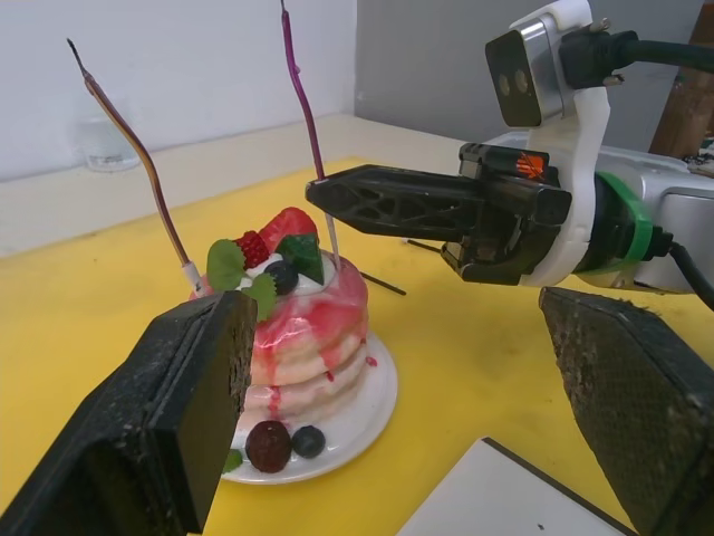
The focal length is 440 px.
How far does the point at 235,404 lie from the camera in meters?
0.082

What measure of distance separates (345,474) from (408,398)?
0.058m

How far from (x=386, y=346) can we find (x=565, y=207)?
0.140 metres

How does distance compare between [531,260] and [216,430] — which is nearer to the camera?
[216,430]

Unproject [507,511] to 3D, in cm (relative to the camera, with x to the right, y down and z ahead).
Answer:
(6.0, 10.0, 17.5)

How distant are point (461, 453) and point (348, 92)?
0.877 metres

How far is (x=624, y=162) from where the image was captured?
203 mm

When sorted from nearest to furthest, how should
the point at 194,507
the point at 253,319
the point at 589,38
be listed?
the point at 194,507, the point at 253,319, the point at 589,38

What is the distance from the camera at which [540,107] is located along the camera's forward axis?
0.170 meters

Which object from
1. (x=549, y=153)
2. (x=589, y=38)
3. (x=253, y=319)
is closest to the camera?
(x=253, y=319)

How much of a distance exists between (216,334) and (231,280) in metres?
0.112

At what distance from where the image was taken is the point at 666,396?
0.203 feet

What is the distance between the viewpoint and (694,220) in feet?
0.622

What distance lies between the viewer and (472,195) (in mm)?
189

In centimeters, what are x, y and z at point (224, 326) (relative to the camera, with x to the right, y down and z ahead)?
(-2.3, 1.1, 7.6)

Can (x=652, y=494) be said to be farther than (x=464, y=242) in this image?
No

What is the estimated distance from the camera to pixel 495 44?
0.176 meters

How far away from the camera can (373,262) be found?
356 mm

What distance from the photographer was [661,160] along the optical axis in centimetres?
21.7

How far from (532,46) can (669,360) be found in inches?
5.36

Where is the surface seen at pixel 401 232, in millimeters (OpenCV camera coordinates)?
(19, -14, 197)

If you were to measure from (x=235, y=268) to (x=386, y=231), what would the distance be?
0.221 ft

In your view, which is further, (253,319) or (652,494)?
(253,319)
